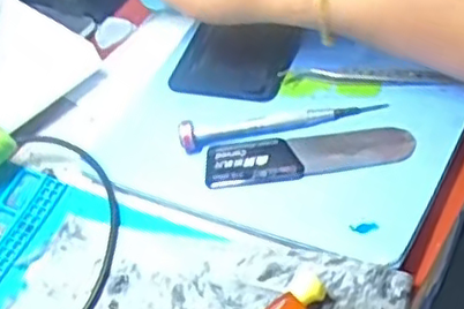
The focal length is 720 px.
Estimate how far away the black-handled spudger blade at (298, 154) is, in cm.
41.1
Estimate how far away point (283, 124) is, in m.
0.415
